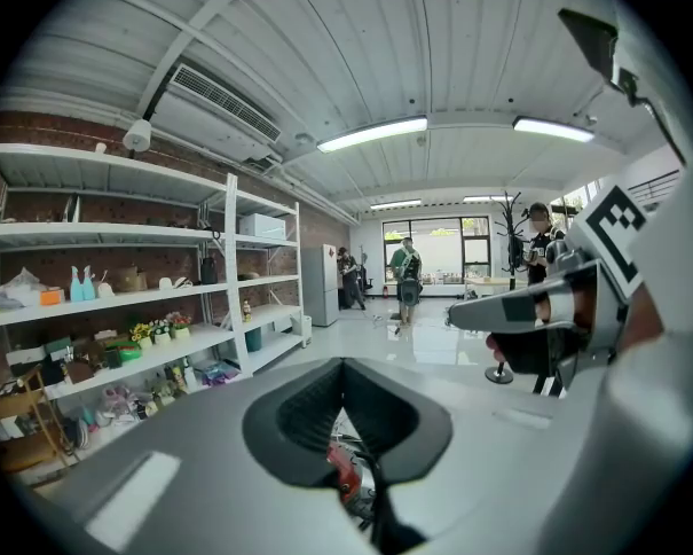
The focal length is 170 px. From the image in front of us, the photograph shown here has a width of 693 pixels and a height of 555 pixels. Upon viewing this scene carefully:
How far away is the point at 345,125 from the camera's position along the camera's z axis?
1648 millimetres

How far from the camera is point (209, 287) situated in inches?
40.24

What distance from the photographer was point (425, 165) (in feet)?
8.300

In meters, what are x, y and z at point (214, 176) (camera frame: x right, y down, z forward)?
(-1.475, -1.152, 1.512)

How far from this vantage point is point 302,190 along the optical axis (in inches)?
106.37

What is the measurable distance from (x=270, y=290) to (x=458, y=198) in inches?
203.42

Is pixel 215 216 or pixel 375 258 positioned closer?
pixel 215 216

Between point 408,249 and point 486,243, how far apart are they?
394.9 centimetres

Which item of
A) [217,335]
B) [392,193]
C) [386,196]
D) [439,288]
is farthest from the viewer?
[439,288]

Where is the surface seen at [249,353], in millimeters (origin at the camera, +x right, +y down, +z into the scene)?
(-1011, 793, 1578)

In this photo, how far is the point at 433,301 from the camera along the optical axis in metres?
4.546

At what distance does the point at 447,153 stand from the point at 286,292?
333.1 cm

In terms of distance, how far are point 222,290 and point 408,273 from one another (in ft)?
8.332

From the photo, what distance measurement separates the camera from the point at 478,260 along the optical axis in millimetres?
4735

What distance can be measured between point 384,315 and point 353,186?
2781mm

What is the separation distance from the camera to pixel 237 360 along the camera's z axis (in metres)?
1.432

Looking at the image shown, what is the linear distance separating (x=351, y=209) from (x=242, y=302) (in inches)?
158.29

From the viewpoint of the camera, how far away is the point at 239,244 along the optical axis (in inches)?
68.18

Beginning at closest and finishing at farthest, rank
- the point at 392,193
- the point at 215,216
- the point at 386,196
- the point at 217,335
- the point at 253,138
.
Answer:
the point at 217,335 < the point at 253,138 < the point at 215,216 < the point at 392,193 < the point at 386,196

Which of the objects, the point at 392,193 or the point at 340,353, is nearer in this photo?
the point at 340,353

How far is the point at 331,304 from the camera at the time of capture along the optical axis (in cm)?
301.6

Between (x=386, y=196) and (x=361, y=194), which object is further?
(x=386, y=196)

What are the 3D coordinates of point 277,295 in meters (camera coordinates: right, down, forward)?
(-1.043, 0.270, 2.523)
